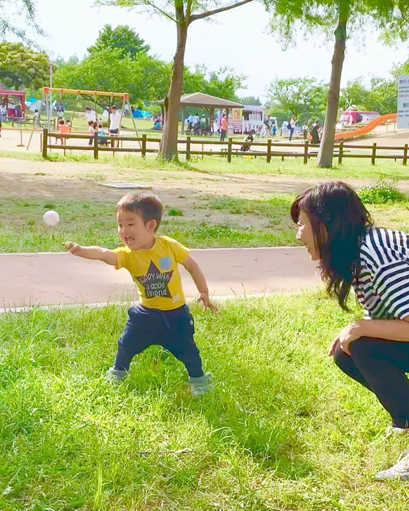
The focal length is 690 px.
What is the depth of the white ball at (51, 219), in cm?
579.3
